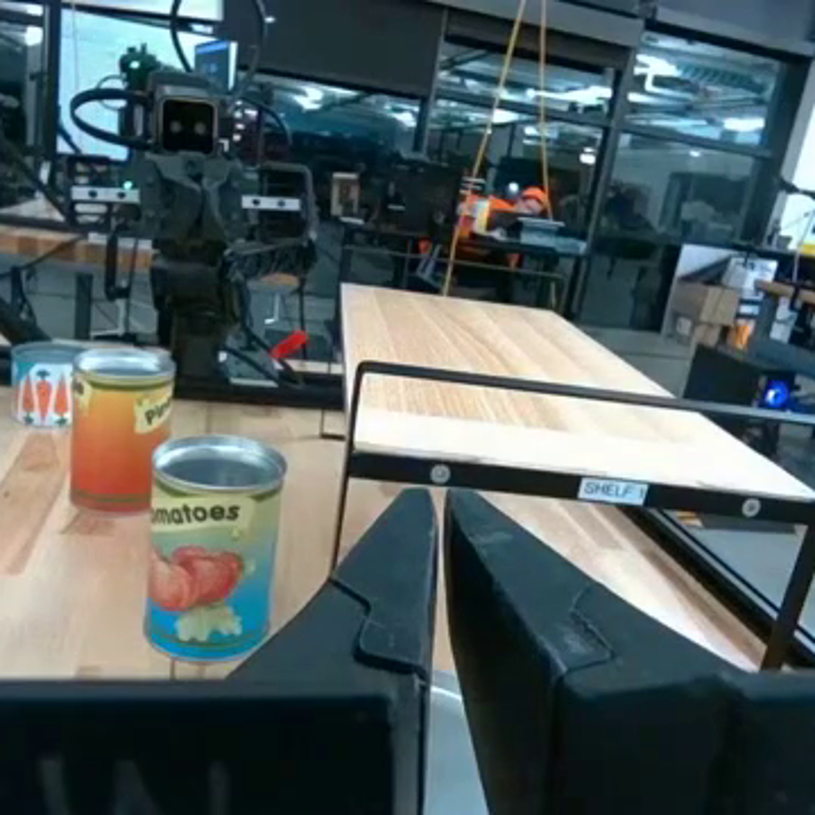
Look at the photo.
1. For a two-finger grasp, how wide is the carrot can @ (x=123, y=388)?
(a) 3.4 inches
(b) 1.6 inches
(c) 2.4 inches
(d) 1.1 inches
(c) 2.4 inches
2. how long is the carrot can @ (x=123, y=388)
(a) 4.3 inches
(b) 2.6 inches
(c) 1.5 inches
(a) 4.3 inches
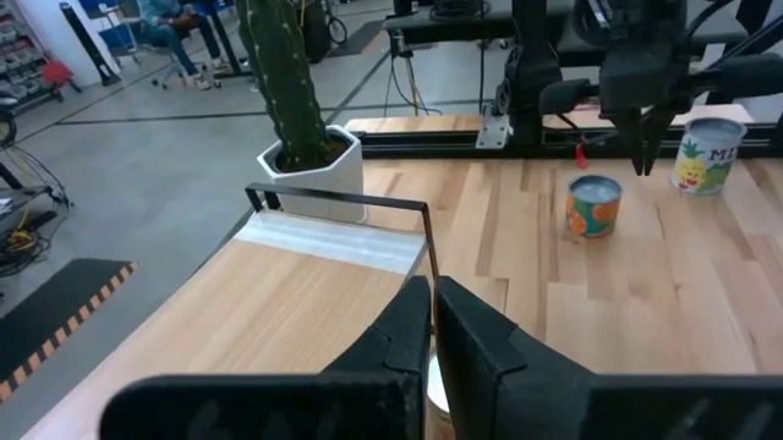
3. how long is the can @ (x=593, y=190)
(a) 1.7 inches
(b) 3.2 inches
(b) 3.2 inches
